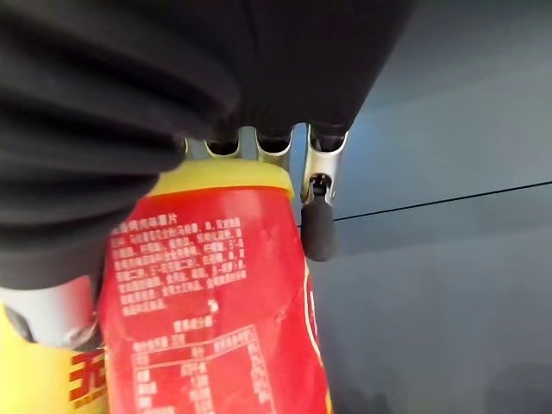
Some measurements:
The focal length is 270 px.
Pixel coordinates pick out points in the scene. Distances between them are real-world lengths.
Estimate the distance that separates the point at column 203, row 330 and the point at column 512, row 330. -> Roughly 300 millimetres
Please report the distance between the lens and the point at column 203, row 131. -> Roughly 70 millimetres
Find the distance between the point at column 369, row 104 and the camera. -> Roughly 303 millimetres
